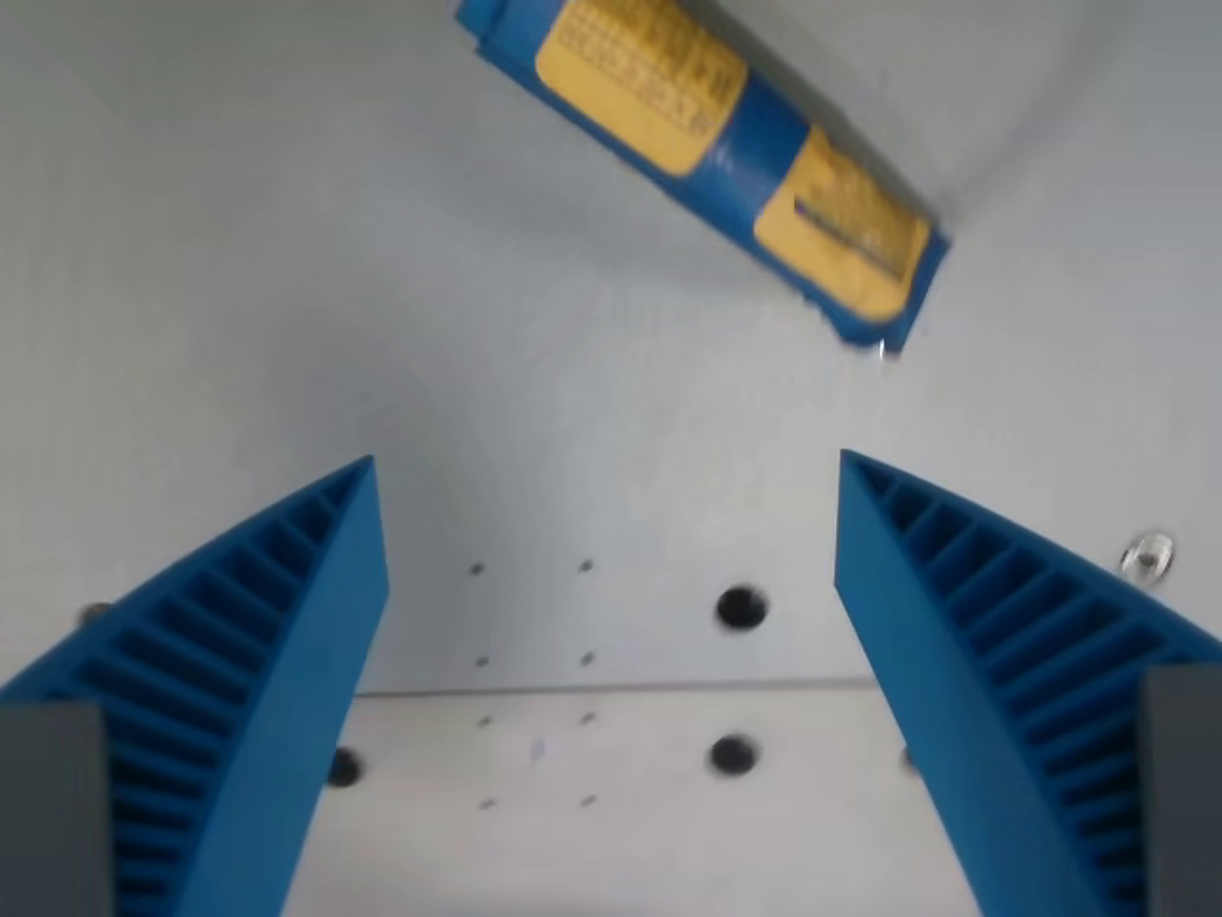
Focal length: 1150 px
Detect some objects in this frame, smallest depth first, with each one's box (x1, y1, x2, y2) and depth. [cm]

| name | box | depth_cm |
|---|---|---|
| blue and yellow tube | [458, 0, 949, 350] | 29.1 |
| small metal screw | [1119, 529, 1174, 588] | 38.1 |

